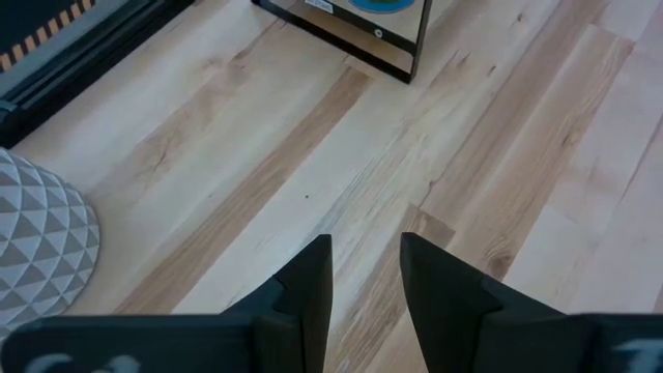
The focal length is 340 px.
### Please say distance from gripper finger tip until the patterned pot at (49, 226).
Measured from the fingertips, the patterned pot at (49, 226) is 0.222 m away.

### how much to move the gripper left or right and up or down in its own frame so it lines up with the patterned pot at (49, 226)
The alignment correction needed for the patterned pot at (49, 226) in the gripper's frame is 0.195 m to the left and 0.040 m down.

